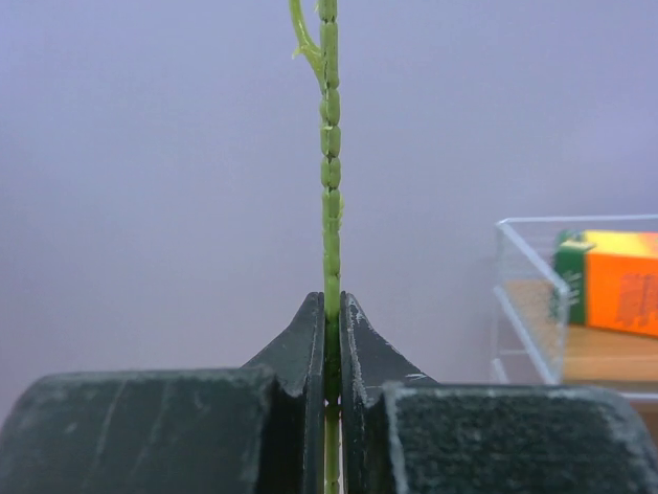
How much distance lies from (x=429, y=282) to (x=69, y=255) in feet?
1.679

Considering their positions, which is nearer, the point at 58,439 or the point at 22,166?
the point at 58,439

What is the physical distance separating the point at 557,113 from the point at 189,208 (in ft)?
1.494

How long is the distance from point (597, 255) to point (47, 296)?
71.6 cm

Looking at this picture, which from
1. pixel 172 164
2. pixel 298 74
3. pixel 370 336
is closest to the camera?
pixel 370 336

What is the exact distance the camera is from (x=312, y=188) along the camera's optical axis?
1.696 feet

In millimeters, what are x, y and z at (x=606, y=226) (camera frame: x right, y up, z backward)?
(298, 22, -432)

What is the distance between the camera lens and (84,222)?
57.9cm

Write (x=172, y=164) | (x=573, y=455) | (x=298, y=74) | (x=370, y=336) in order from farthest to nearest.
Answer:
(x=172, y=164) → (x=298, y=74) → (x=370, y=336) → (x=573, y=455)

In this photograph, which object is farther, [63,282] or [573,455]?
[63,282]

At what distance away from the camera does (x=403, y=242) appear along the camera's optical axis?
0.510m

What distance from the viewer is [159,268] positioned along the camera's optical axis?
1.910 ft

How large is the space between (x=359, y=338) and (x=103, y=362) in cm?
68.0

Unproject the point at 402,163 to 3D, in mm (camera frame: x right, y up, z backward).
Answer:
(87, 98, -486)

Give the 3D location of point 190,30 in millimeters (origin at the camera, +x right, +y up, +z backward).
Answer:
(-163, 255, -487)

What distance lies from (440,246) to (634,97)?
0.831ft

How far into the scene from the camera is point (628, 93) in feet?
1.385

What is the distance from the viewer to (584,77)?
1.399 ft

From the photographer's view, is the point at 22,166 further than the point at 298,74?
Yes

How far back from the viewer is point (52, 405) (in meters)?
0.033

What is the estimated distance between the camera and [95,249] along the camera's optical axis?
0.590 metres

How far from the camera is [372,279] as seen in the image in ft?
1.740

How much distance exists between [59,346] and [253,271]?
14.29 inches
